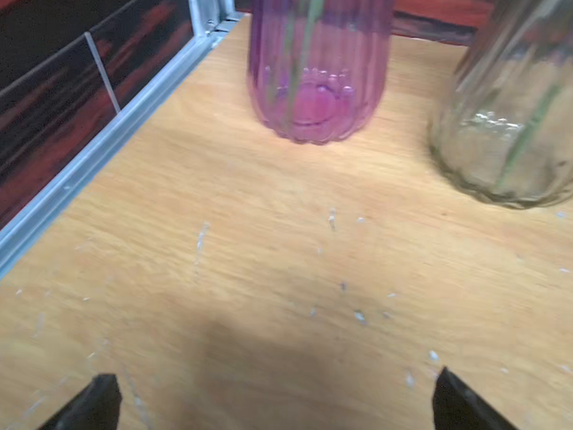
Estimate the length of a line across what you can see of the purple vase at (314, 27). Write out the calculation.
Actual size: about 9.3 cm
Edges: (252, 23), (391, 33)
Size in the image = sqrt((391 - 252)^2 + (33 - 23)^2) = 139 px
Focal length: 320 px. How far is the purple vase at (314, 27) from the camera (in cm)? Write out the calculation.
Distance from the camera = focal length * actual size / size in the image = 320 * 9.3 / 139 = 21.4 cm
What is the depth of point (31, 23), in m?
0.249
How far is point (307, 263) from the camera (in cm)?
19.0
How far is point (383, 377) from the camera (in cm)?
15.3
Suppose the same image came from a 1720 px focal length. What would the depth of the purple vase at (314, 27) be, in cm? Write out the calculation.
Distance from the camera = focal length * actual size / size in the image = 1720 * 9.3 / 139 = 115.1 cm
